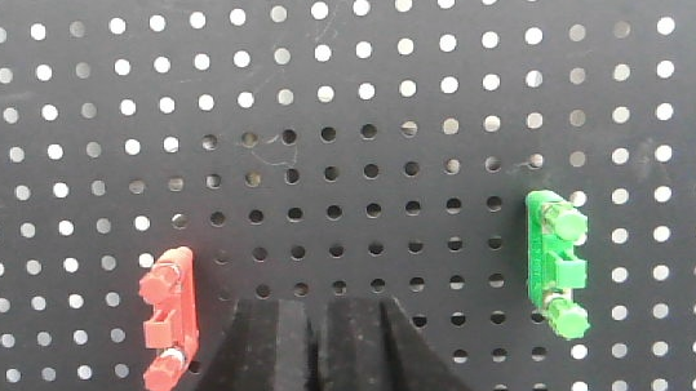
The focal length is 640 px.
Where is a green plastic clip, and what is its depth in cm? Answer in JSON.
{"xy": [558, 265], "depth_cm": 23.1}
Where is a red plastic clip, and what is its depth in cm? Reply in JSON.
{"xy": [168, 323], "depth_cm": 23.6}
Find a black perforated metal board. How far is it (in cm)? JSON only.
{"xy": [419, 146], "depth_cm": 25.7}
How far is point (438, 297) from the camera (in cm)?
26.6
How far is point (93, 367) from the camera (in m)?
0.279
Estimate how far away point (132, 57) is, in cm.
25.9
